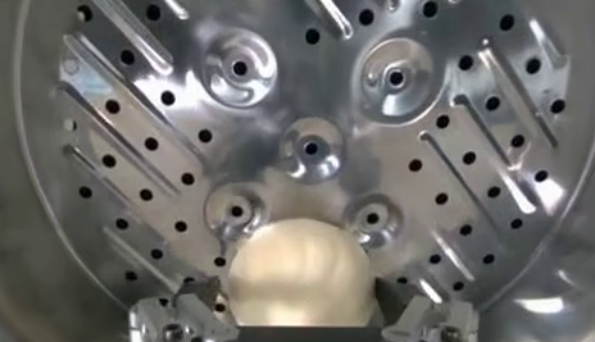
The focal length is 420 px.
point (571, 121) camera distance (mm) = 209
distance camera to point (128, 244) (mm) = 225
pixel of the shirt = not visible
